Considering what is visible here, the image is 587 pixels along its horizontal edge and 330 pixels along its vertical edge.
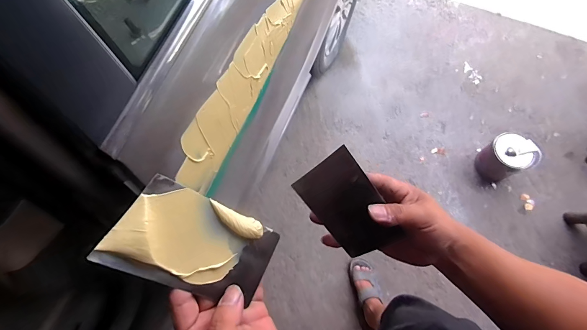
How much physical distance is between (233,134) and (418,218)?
0.34m

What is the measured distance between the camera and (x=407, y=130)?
1.49 m

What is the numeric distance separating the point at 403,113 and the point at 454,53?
0.48m

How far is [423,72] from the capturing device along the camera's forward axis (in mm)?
1623

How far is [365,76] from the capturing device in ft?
5.29

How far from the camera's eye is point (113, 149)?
409 mm

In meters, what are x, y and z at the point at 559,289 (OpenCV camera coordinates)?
(0.271, 0.127, 0.327)

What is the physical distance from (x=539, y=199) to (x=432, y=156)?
0.48 meters

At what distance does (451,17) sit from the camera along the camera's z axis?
1.76 m

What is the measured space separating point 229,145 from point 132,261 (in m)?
0.33

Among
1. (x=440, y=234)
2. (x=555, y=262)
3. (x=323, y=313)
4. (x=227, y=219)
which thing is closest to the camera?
(x=227, y=219)

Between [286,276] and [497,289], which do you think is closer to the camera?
[497,289]

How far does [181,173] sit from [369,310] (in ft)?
3.10

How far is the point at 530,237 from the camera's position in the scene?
1334 millimetres

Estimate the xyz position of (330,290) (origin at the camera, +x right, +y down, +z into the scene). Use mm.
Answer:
(142, 488, 1250)

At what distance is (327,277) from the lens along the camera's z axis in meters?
1.26

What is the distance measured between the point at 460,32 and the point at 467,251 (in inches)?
68.42

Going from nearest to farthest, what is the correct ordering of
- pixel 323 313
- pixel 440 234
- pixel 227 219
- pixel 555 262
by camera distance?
pixel 227 219 → pixel 440 234 → pixel 323 313 → pixel 555 262

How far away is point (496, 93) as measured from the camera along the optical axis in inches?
61.65

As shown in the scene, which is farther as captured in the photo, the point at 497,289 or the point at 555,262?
the point at 555,262

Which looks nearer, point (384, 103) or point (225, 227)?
point (225, 227)

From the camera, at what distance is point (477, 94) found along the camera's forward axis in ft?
5.17

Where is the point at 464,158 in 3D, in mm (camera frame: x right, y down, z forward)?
(769, -28, 1444)
